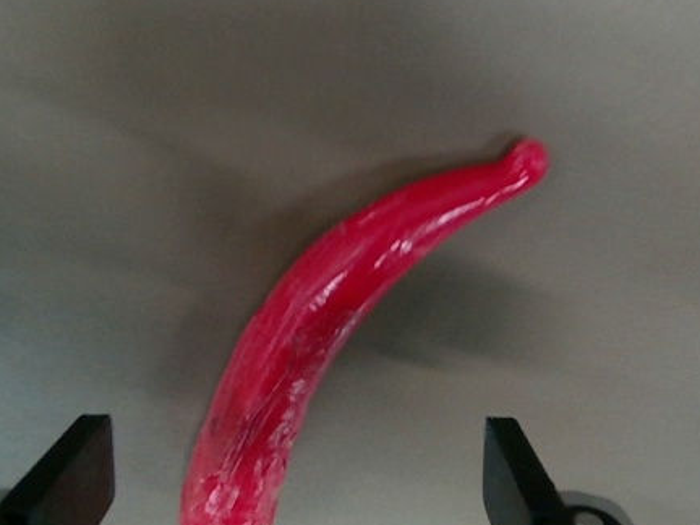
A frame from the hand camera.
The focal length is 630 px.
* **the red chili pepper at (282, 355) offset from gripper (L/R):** left 0.4 centimeters
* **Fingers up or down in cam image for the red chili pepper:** up
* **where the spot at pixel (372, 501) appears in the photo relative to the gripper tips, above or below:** below
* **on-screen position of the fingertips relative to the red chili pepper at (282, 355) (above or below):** below
